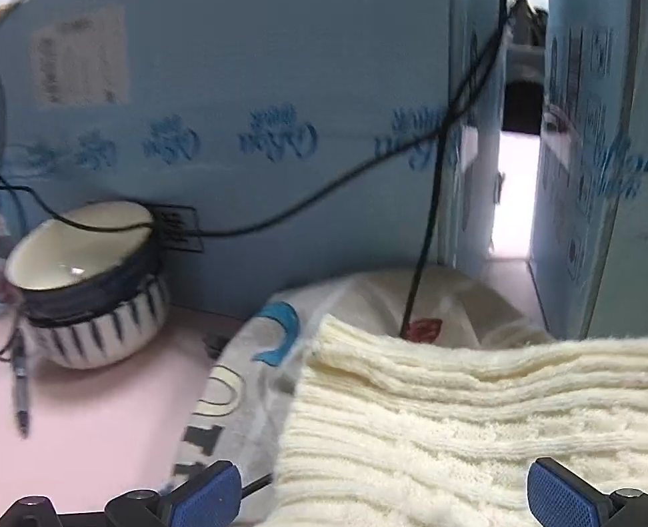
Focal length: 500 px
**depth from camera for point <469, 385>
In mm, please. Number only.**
199

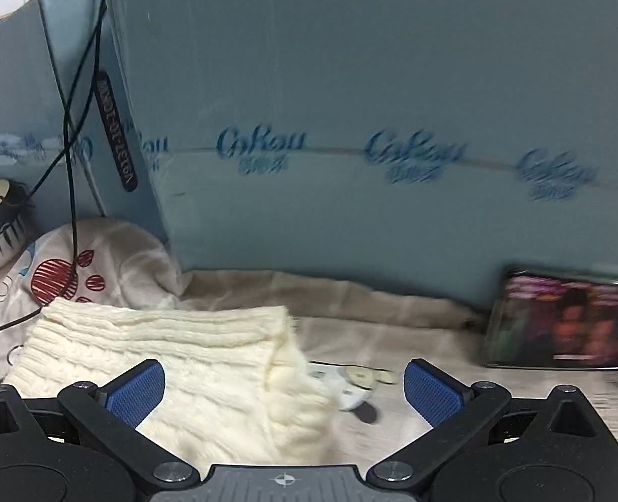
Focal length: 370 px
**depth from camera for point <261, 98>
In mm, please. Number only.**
188

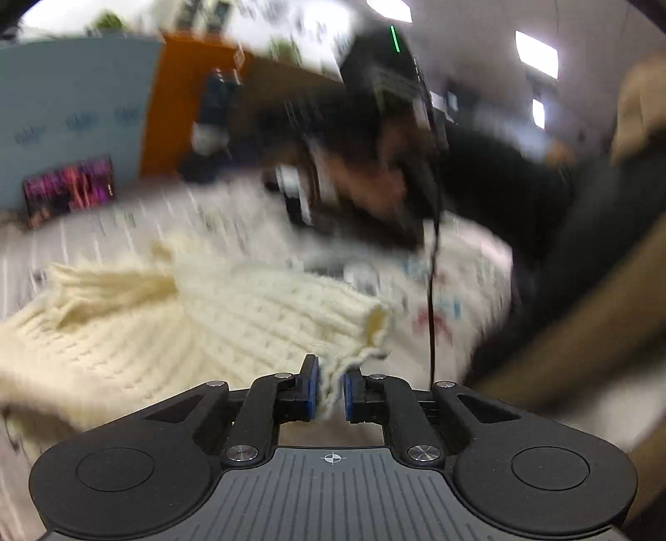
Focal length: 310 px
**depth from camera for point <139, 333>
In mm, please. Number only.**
231

